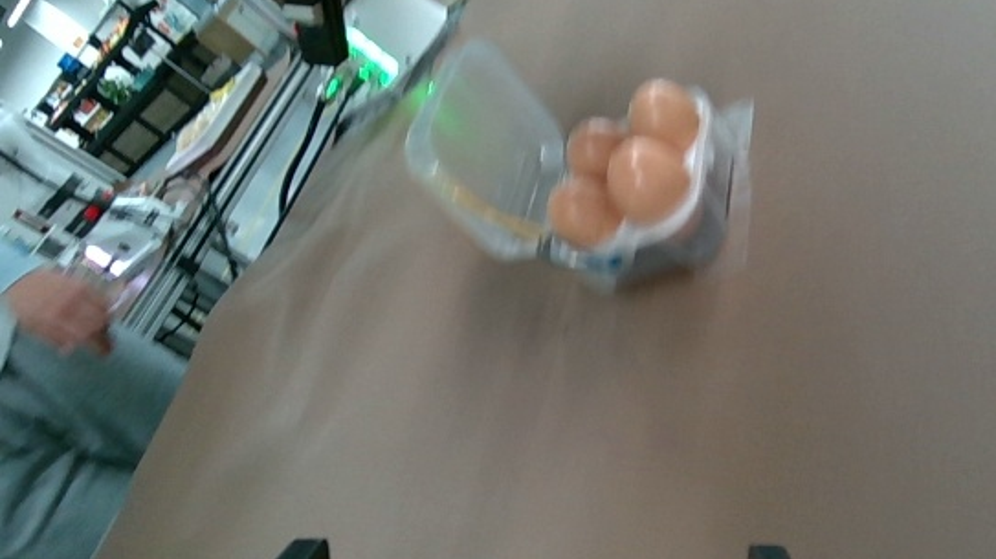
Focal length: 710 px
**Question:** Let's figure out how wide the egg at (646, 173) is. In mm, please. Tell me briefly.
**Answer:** I'd estimate 46mm.

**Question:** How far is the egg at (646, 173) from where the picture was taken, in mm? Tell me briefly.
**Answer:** Close to 364mm.

